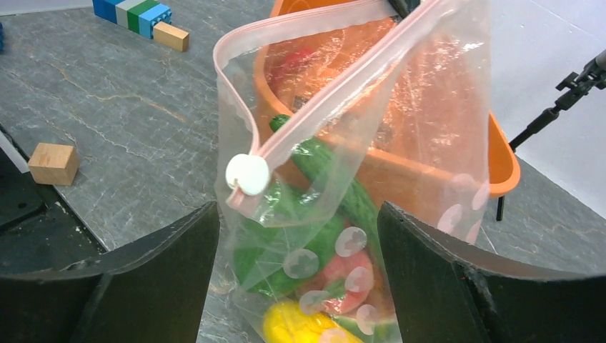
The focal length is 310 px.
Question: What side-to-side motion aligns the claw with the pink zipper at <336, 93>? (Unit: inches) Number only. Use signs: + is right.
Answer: +0.6

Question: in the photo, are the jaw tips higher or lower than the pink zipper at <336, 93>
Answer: lower

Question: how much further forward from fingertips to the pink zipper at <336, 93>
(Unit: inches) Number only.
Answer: 1.0

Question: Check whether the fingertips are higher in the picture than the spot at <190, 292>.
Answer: yes

